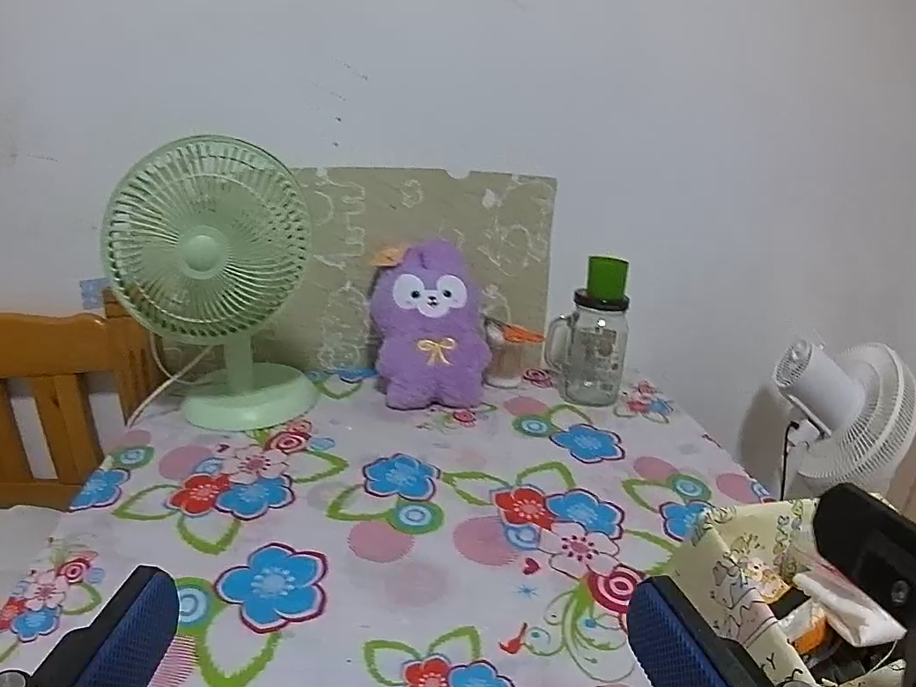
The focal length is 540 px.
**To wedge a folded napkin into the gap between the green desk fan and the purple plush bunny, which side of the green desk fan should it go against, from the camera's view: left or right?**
right

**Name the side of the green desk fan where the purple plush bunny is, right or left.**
right

